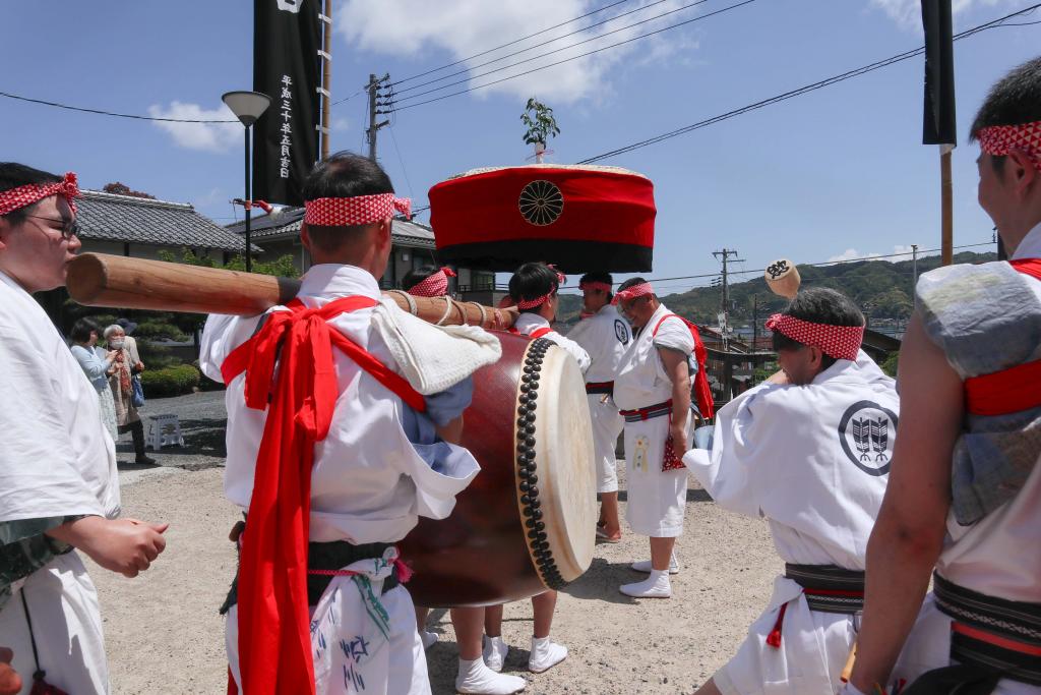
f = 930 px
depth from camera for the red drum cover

4.78 m.

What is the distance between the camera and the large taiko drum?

2.91 m.

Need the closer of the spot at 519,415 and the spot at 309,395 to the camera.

The spot at 309,395.

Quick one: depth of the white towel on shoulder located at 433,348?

2.59 m.

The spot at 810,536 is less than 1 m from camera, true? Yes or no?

No.

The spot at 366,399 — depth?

2.57 m.

